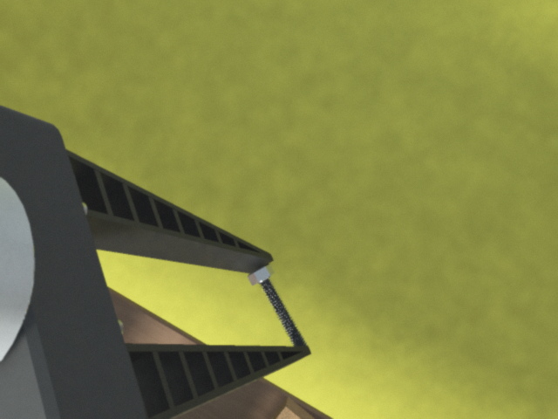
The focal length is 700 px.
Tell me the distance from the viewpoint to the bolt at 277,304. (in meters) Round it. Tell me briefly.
About 0.28 m.
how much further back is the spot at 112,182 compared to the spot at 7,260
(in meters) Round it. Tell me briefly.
Just about 0.08 m.
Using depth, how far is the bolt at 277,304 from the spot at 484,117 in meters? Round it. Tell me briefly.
1.36 m
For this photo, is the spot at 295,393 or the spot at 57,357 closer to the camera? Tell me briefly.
Pretty sure it's the spot at 57,357.
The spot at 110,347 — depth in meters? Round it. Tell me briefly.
0.16 m from the camera.
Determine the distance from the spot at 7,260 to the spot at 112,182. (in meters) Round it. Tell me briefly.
That's roughly 0.08 m.
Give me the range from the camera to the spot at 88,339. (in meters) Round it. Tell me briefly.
The spot at 88,339 sits about 0.16 m away.
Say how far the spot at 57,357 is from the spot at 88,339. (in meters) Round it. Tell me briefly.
The distance is about 0.01 m.
